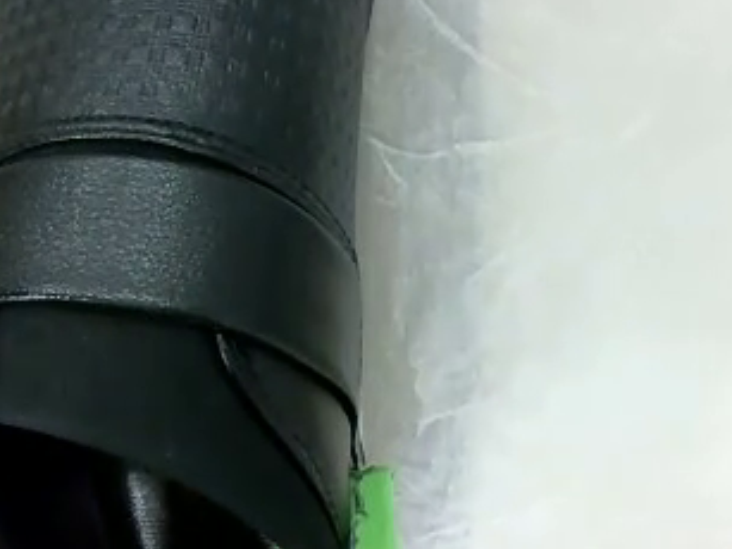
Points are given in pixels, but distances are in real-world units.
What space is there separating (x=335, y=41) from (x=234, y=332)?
1.97 inches

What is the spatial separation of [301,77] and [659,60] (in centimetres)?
12.6

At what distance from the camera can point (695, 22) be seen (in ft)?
0.71

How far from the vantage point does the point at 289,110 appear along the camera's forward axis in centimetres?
12.0

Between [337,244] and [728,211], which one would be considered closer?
[337,244]

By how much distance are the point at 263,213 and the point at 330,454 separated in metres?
0.03

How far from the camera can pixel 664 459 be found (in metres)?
0.26

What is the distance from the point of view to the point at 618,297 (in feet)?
0.74

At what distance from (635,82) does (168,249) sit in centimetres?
14.6

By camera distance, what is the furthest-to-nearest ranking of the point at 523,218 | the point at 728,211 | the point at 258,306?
1. the point at 728,211
2. the point at 523,218
3. the point at 258,306

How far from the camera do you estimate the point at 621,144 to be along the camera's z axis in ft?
0.69

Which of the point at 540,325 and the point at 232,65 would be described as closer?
the point at 232,65

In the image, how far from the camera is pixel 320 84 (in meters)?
0.12

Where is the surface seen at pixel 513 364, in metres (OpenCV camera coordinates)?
(0.036, 0.022, 0.210)

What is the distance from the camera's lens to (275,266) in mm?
112

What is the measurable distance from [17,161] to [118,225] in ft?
0.07

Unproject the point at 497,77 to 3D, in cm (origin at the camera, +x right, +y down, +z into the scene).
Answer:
(2.9, -4.3, 18.5)

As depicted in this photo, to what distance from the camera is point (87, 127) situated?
10.9cm

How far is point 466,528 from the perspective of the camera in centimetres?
22.2

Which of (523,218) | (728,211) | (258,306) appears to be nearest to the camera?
(258,306)

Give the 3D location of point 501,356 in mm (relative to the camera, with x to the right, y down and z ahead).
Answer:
(33, 20, 208)

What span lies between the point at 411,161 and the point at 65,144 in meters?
0.10

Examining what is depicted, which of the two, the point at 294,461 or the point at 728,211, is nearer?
the point at 294,461
